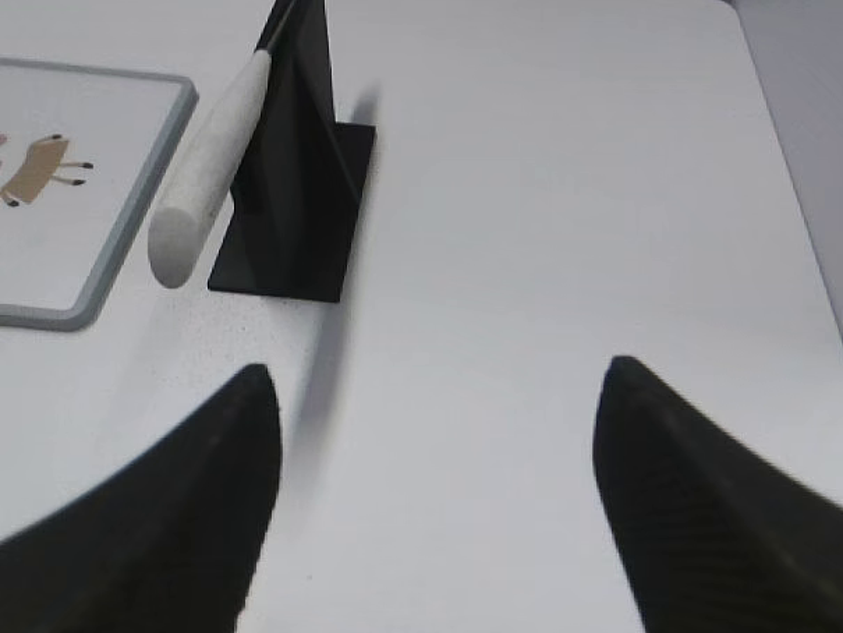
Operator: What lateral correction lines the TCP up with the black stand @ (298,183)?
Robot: Around 7.7 cm to the left.
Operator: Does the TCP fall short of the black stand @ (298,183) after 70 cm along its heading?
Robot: No
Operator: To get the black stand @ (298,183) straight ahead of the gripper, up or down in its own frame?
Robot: Shift down.
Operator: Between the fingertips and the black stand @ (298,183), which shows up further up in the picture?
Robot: The black stand @ (298,183) is further up in the picture.
